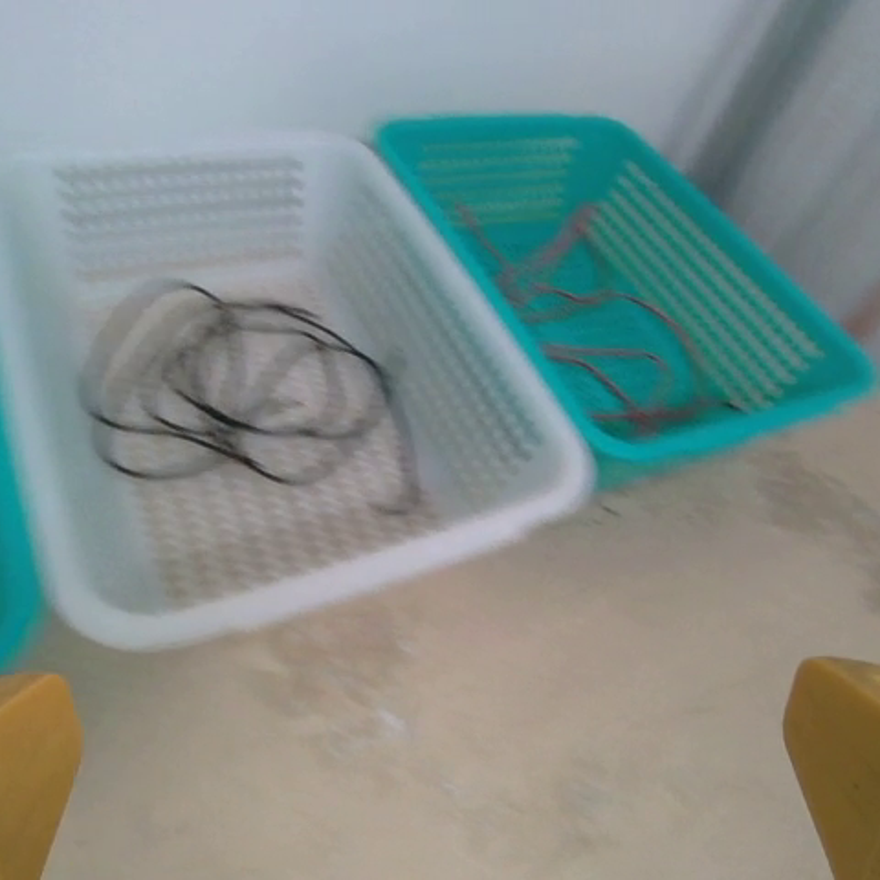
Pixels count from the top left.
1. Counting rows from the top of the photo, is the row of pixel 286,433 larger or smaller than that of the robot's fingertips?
The row number is smaller for pixel 286,433.
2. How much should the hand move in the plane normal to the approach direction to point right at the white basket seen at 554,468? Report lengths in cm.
Move the gripper 7.0 centimetres right and 11.3 centimetres down.
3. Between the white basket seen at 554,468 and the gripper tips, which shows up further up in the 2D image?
The white basket seen at 554,468 is further up in the 2D image.
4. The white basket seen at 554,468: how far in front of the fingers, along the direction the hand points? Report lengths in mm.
Still 269 millimetres.
